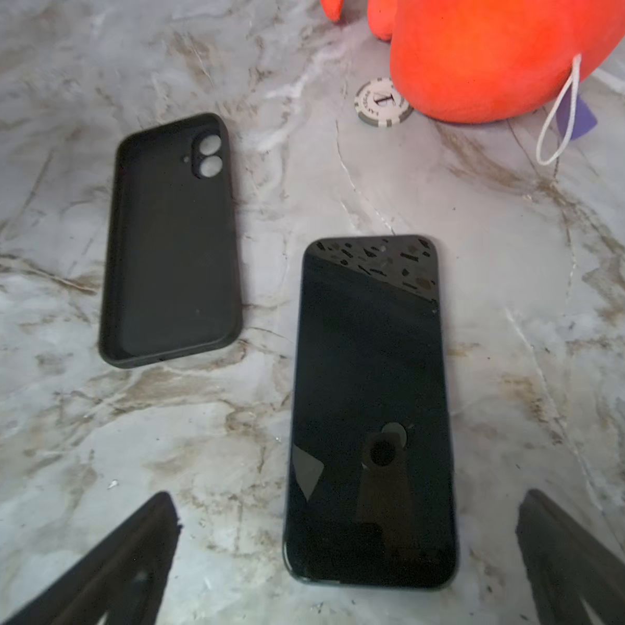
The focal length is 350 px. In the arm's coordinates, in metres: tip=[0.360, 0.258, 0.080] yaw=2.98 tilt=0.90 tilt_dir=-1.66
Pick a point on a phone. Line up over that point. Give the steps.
Phone: at (368, 524)
Spot straight below the gripper: (359, 499)
Gap right in the image ≈ 0.003 m
Gap up in the image ≈ -0.009 m
Image right, in the arm's axes = (cos(yaw), sin(yaw)) = (cos(2.98), sin(2.98)) = (-0.987, 0.161)
Image up, in the arm's axes = (-sin(yaw), cos(yaw)) = (-0.161, -0.987)
Move = gap right × image right + gap up × image up = 0.003 × (-0.987, 0.161) + (-0.009) × (-0.161, -0.987) = (-0.002, 0.009) m
Goal = tip + move = (0.360, 0.258) + (-0.002, 0.009) = (0.358, 0.267) m
Distance to move = √((-0.002)² + 0.009²) = 0.009 m
Already lined up (within 0.02 m)? 0.009 < 0.02, so yes
